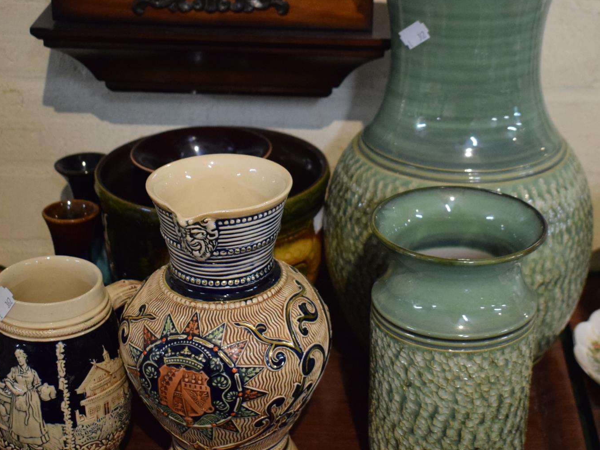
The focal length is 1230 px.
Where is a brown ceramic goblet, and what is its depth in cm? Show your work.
Position in the image: (72, 226)
Edges: (68, 199), (76, 256)
Apparent size = √((76 - 68)² + (256 - 199)²) = 58 px
True size ≈ 4.0 cm
Distance = focal length × true size / apparent size = 1230 × 4.0 / 58 = 84.8 cm
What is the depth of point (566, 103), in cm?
94.5
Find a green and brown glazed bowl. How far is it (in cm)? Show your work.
Position in the image: (143, 224)
Edges: (103, 218), (322, 200)
Apparent size = √((322 - 103)² + (218 - 200)²) = 220 px
True size ≈ 15.3 cm
Distance = focal length × true size / apparent size = 1230 × 15.3 / 220 = 85.5 cm
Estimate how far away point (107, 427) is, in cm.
76.8
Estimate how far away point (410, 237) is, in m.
0.773
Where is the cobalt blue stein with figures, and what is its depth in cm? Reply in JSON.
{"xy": [56, 374], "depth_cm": 73.9}
